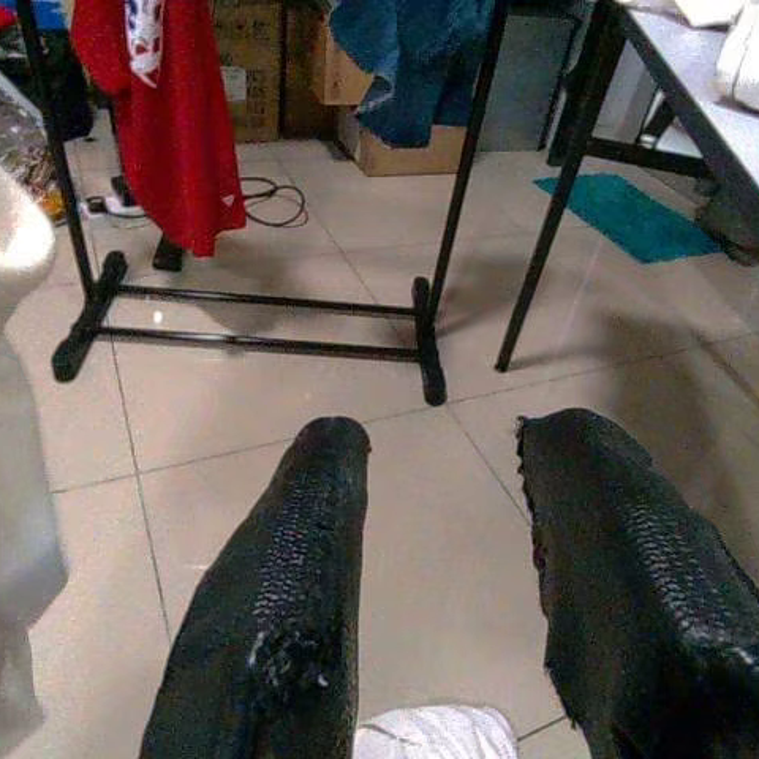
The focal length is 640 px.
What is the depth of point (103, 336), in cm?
113.7
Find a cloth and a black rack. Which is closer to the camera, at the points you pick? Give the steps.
Cloth: pixel (173, 122), depth ≈ 92.9 cm
Black rack: pixel (106, 288), depth ≈ 118.3 cm
Comparison: 92.9 < 118.3
Closer to the camera: cloth
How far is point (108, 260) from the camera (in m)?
1.23
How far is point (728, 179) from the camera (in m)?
0.34
